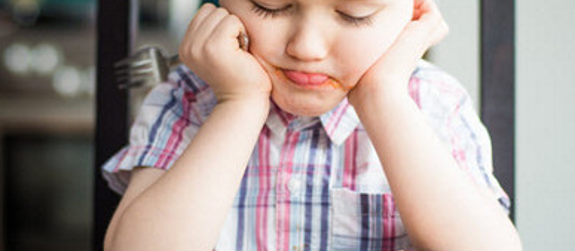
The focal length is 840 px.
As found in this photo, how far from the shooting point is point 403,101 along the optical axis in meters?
0.82

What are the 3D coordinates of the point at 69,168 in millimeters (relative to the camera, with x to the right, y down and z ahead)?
(-656, 129, 2508)

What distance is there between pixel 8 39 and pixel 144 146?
66.5 inches

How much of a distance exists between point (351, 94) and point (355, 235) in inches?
7.4

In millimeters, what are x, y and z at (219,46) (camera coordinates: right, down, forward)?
(-67, -77, 815)

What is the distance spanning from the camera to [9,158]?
8.20ft

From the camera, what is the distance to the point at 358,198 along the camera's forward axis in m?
0.95

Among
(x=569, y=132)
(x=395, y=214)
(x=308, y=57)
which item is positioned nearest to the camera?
(x=308, y=57)

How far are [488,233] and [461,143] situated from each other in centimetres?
18

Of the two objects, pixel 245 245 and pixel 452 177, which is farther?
pixel 245 245

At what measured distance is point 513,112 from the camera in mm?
947

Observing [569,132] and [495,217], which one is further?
[569,132]

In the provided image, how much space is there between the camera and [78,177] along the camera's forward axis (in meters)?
2.51

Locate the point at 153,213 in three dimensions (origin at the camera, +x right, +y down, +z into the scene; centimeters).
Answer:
(-12, 8, 77)

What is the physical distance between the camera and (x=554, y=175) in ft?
4.16

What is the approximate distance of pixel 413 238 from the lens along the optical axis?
2.69 ft

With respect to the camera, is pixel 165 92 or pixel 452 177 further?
pixel 165 92

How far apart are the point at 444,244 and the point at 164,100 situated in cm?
38

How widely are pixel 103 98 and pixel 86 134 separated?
1.58m

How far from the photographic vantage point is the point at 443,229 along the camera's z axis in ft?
2.60

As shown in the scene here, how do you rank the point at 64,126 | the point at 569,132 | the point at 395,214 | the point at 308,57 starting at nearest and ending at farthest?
1. the point at 308,57
2. the point at 395,214
3. the point at 569,132
4. the point at 64,126

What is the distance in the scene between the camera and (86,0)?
310 centimetres

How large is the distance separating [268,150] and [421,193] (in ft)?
0.76
